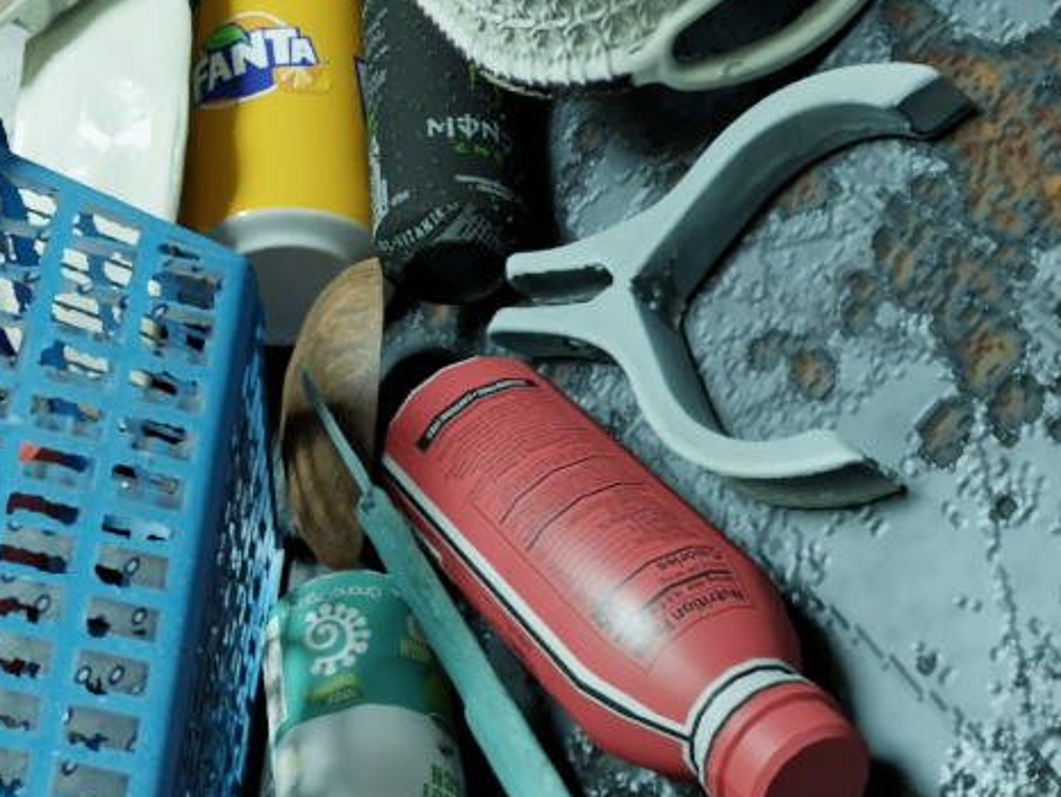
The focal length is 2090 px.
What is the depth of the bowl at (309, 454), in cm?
67.0
